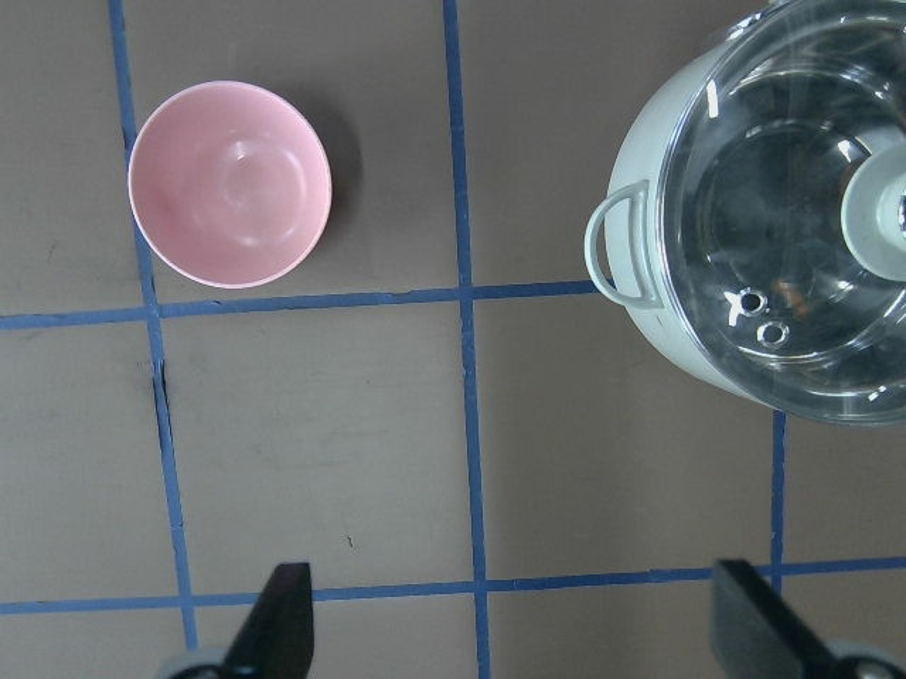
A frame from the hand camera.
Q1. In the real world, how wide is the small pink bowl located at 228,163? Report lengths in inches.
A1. 5.2 inches

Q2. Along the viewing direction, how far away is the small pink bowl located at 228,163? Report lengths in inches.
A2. 18.6 inches

